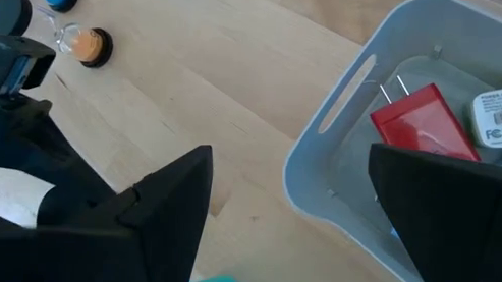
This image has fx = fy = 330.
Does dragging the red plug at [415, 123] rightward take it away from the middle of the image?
Yes
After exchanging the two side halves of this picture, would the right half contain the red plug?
No
